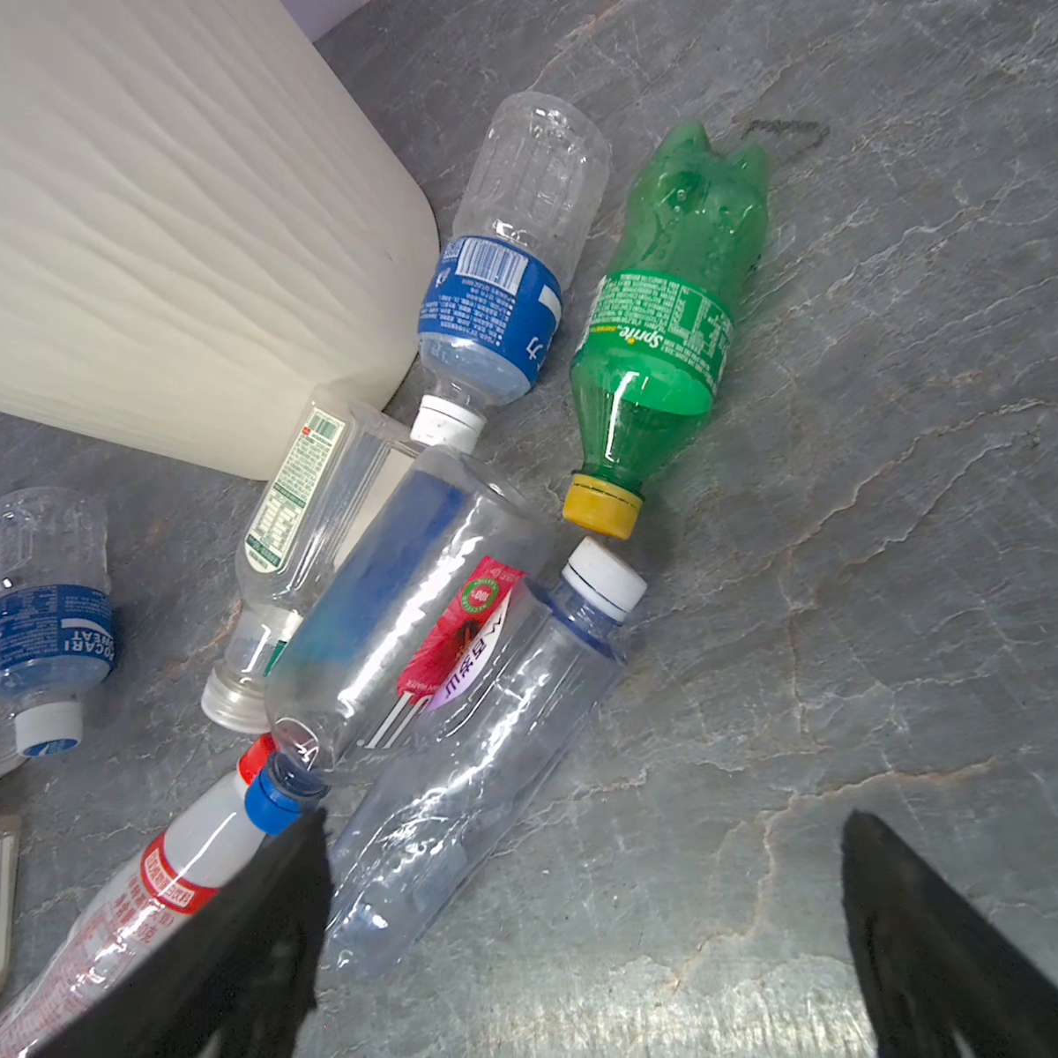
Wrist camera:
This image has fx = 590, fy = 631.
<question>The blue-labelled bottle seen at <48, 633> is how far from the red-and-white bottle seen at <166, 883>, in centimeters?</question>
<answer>I'd say 18.1 centimeters.</answer>
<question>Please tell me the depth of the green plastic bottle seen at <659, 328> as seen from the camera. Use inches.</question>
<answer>It's 8.8 inches away.</answer>
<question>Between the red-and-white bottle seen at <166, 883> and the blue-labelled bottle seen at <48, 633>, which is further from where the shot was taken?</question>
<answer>The blue-labelled bottle is the more distant one.</answer>
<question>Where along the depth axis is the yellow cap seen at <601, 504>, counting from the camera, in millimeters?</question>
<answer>Approximately 233 millimeters.</answer>
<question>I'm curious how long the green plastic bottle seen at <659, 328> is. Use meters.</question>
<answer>About 0.149 meters, I think.</answer>
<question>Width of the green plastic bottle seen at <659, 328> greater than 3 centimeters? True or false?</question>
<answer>True</answer>
